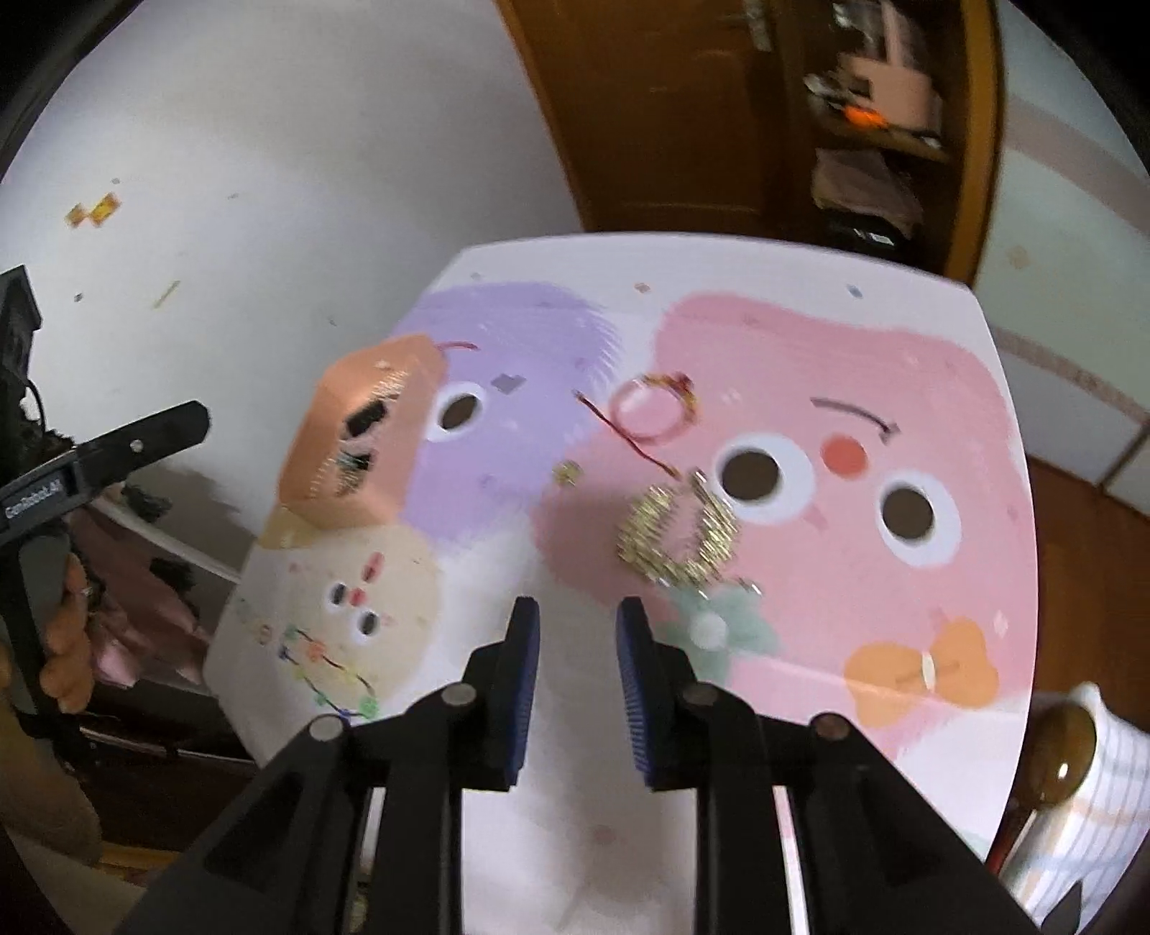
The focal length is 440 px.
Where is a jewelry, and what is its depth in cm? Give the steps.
Pixel: (645, 527)
Edges: (637, 571), (724, 503)
Apparent size = √((724 − 637)² + (571 − 503)²) = 110 px
True size ≈ 6.9 cm
Distance = focal length × true size / apparent size = 440 × 6.9 / 110 = 27.6 cm
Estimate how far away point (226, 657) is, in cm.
31.6
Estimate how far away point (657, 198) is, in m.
1.359
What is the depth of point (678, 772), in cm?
6.4
